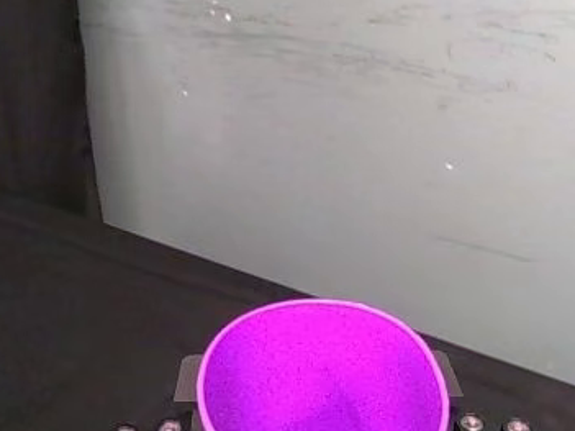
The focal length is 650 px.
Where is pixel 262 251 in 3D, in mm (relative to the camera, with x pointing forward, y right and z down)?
(936, -36, 52)

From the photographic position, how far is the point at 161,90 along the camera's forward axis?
944 millimetres

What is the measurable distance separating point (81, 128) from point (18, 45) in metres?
0.133

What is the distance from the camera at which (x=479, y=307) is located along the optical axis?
0.762 m

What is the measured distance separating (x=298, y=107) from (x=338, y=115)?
57 millimetres

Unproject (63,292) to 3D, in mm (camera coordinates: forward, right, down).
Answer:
(555, -195, 67)

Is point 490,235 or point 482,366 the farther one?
point 490,235

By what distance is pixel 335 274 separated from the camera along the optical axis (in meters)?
0.874

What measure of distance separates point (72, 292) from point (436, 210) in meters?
0.414

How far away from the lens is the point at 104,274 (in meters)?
0.585

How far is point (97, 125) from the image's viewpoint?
1058 mm

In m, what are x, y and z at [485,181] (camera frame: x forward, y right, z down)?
(0.703, 0.214, -0.037)

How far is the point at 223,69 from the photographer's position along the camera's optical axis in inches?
34.01

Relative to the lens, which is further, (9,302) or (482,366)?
(9,302)

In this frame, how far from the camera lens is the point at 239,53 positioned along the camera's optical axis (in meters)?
0.837

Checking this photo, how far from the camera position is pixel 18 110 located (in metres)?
0.873

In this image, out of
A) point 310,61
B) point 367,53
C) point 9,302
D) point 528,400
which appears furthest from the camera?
point 310,61

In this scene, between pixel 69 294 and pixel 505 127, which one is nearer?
pixel 69 294

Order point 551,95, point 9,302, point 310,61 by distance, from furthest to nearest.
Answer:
point 310,61, point 551,95, point 9,302

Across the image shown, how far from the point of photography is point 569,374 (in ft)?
2.382

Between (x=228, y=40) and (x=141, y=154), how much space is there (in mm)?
270

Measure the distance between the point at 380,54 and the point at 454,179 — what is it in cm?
16.2

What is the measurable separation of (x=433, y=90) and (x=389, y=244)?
0.202 metres
